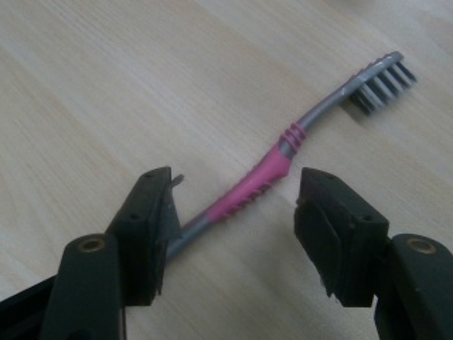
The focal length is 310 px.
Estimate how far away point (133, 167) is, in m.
0.131
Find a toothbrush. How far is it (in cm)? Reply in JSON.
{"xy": [380, 82], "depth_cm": 13.2}
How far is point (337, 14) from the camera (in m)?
0.149
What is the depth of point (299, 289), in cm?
11.5
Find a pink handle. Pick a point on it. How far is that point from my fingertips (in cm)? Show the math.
Where the fingertips would meet: at (231, 187), depth ≈ 11.2 cm
Pink handle: at (271, 169), depth ≈ 12.2 cm
Ahead = object depth − fingertip depth = 12.2 − 11.2 = 1.0 cm
Right of the fingertips ≈ 1.6 cm
Down from the fingertips ≈ -0.7 cm
Total distance = √(ahead² + right² + down²) = √(1.0² + 1.6² + (-0.7)²) = 2.0 cm
